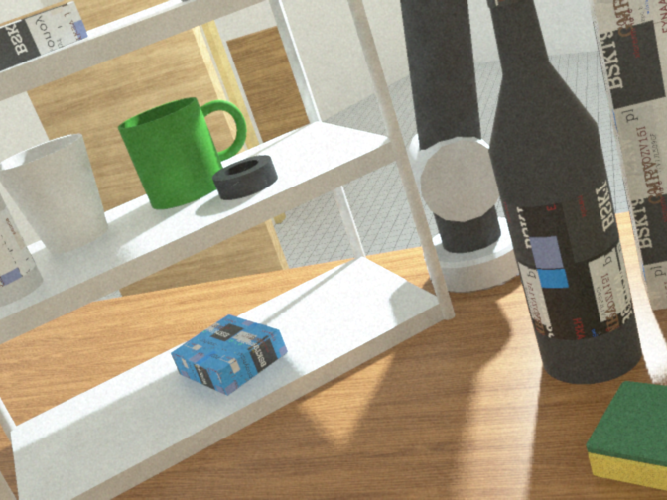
Distance between the box near 10,45 and the cup near 56,192 please My estimate is 14.3 cm.
how far between the spot at pixel 23,70 and the spot at pixel 17,459 I'd say 37.3 cm.
Looking at this photo, what's the depth of the spot at pixel 441,152? Looks like 74.2 cm.
Can you tell me which is farther away, the cup near 56,192 or the box near 10,45? The cup is farther.
quick q: the spot at pixel 152,436 under 30 cm from the cam? Answer yes or no. no
Quick check: how far is the spot at pixel 152,436 from the spot at pixel 105,498? Close to 6.5 cm.
Out of the spot at pixel 17,459 and the spot at pixel 23,70, which one is the farther away? The spot at pixel 17,459 is the more distant one.
